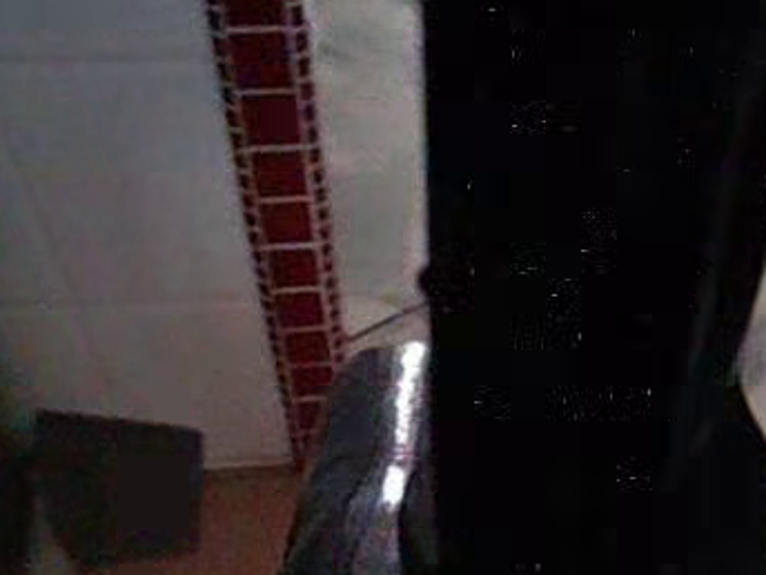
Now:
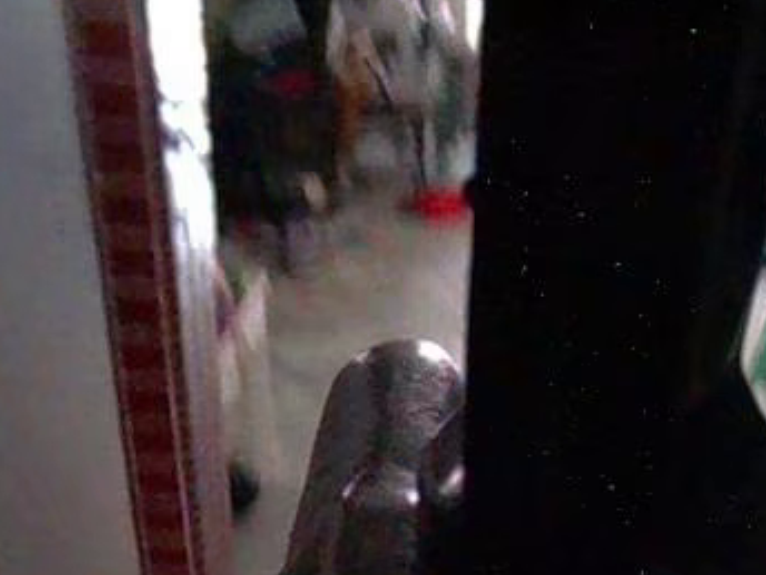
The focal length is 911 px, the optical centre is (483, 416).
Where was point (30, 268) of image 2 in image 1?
out of view
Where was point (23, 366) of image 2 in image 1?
[86, 20]
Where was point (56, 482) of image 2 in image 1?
[149, 183]
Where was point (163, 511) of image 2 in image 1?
[290, 211]
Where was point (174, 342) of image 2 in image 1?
out of view
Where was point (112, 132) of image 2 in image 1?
out of view
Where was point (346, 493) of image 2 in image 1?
on the gripper
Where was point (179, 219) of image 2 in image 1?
out of view
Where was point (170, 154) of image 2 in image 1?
out of view
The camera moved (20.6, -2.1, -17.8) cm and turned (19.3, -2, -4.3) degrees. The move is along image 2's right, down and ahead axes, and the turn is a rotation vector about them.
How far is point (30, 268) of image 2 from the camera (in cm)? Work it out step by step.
Match in image 1: out of view, so can't triangulate
Depth by eye ≈ 83.0 cm
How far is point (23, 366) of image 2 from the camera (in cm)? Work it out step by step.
Match in image 1: (86, 20)
Lens distortion: small
With the camera's turn undone = (86, 20) rotated by (-19.3, 2, 4.3) degrees = (172, 328)
Parallax in x = 172 - 23 = 149 px
Pixels from centre = 172 - 483 = -311 px
Depth = (focal length · move right - pixels from centre · move ahead) / parallax = (911 · 20.6 - (-311) · (-17.8)) / 149 = (18766.6 - 5535.8) / 149 = 13230.8 / 149 = 88.8 cm
